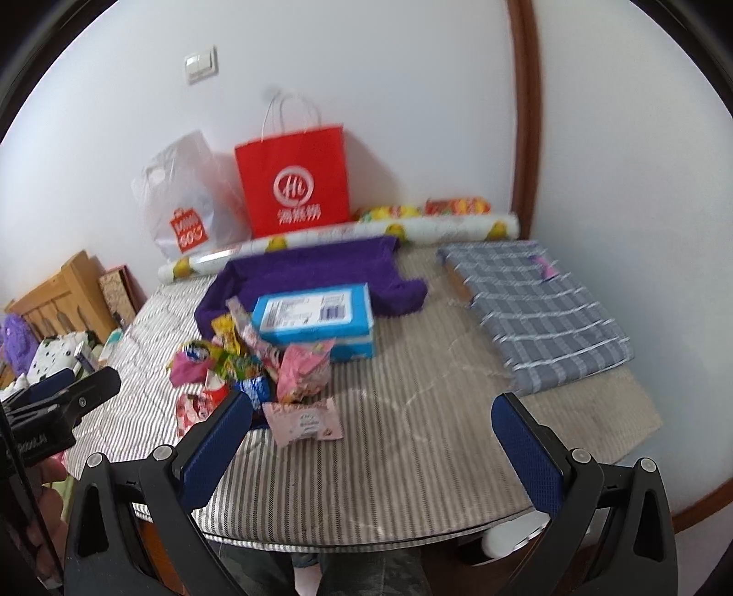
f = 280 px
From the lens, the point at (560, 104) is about 16.0 inches away.
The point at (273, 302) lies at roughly 14.4 inches from the camera.
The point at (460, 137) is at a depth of 23.4 inches.
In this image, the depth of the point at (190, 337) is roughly 16.3 inches.
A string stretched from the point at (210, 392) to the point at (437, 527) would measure 10.2 inches.
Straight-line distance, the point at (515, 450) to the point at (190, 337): 19.4 inches.
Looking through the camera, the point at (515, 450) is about 3.2 inches away.
